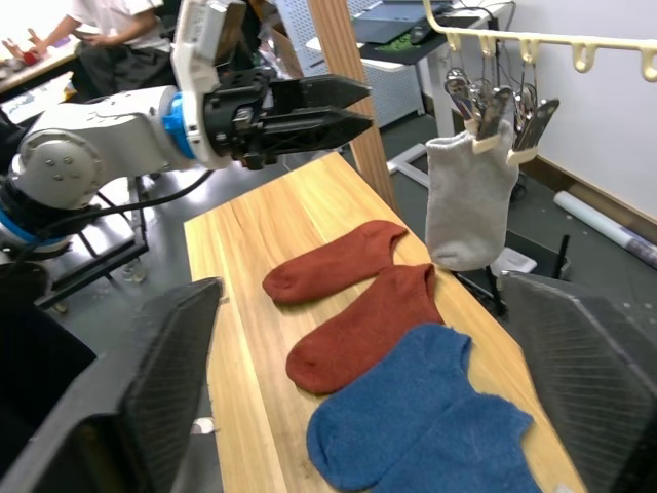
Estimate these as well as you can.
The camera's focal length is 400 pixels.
From this vantage point, how far off is the light grey sock at (470, 185)?
roughly 35.2cm
Tell me the distance from the viewpoint to the rust-red sock at (313, 276).
roughly 49.1cm
How much does the rust-red sock at (313, 276) measure along its longest side?
roughly 18.9cm
